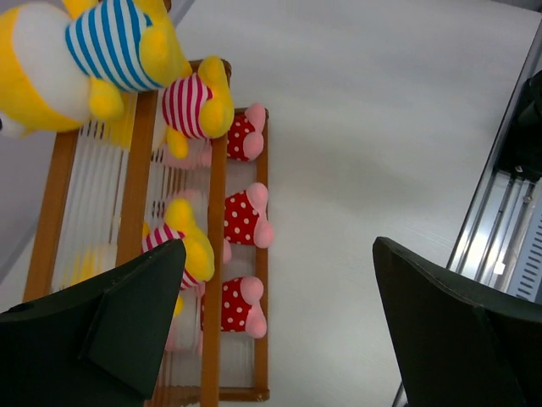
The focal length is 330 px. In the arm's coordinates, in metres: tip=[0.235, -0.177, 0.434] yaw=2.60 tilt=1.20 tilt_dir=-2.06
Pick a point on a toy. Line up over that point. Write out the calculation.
Toy: at (69, 65)
Spot straight below the gripper: (311, 297)
Error right in the image: about -0.194 m
Error up in the image: about 0.176 m
Image right, in the arm's axes = (cos(yaw), sin(yaw)) = (cos(2.60), sin(2.60)) = (-0.857, 0.516)
Image up, in the arm's axes = (-sin(yaw), cos(yaw)) = (-0.516, -0.857)
Move = error right * image right + error up * image up = -0.194 * (-0.857, 0.516) + 0.176 * (-0.516, -0.857) = (0.075, -0.251) m
New position = tip + move = (0.235, -0.177) + (0.075, -0.251) = (0.310, -0.428) m
Length of the move = sqrt(0.075^2 + (-0.251)^2) = 0.262 m
Lined up before the move (within 0.02 m)? 0.262 >= 0.02, so no
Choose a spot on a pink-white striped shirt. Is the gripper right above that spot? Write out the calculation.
Pink-white striped shirt: at (185, 97)
Spot straight below the gripper: (311, 297)
Error right in the image: about -0.145 m
Error up in the image: about 0.233 m
Image right, in the arm's axes = (cos(yaw), sin(yaw)) = (cos(2.60), sin(2.60)) = (-0.857, 0.516)
Image up, in the arm's axes = (-sin(yaw), cos(yaw)) = (-0.516, -0.857)
Move = error right * image right + error up * image up = -0.145 * (-0.857, 0.516) + 0.233 * (-0.516, -0.857) = (0.004, -0.275) m
New position = tip + move = (0.235, -0.177) + (0.004, -0.275) = (0.239, -0.452) m
Length of the move = sqrt(0.004^2 + (-0.275)^2) = 0.275 m
Lined up (within 0.02 m)? 0.275 >= 0.02, so no
